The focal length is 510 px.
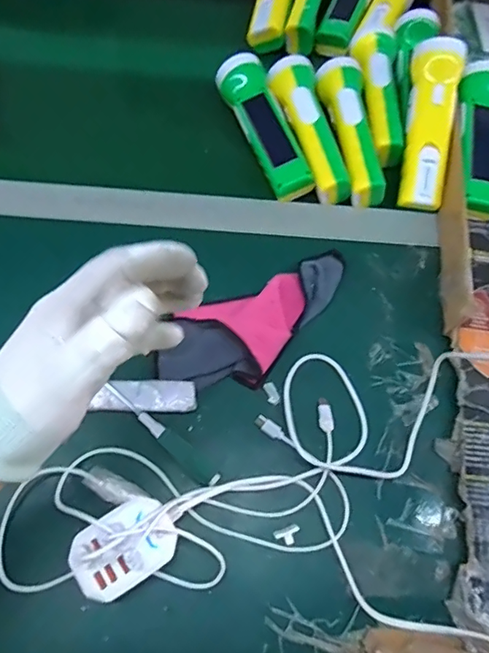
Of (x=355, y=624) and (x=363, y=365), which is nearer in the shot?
(x=355, y=624)

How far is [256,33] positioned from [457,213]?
332 millimetres

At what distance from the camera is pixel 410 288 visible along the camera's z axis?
0.493 m

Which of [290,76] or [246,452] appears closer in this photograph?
[246,452]

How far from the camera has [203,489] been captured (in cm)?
39.4

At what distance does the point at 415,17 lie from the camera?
600 millimetres

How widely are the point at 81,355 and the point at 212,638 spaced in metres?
0.268

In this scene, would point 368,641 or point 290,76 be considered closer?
point 368,641

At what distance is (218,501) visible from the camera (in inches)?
15.80

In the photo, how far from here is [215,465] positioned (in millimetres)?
418

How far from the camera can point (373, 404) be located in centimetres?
44.6

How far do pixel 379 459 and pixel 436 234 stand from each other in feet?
0.779

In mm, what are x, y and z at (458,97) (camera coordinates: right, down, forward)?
(223, -238, 527)

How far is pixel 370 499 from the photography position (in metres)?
0.414

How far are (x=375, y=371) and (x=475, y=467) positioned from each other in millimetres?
112

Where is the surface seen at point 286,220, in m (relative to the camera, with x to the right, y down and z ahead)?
(0.043, -0.108, 0.516)

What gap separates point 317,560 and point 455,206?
34.5 cm

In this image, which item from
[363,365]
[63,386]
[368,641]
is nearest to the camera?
[63,386]

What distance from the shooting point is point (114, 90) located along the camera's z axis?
72.8 centimetres

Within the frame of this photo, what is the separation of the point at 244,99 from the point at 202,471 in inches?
15.28

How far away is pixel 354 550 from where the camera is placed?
398mm

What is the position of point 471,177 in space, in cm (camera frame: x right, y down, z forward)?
(21.9, -14.3, 48.7)

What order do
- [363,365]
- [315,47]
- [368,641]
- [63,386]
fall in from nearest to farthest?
[63,386] → [368,641] → [363,365] → [315,47]
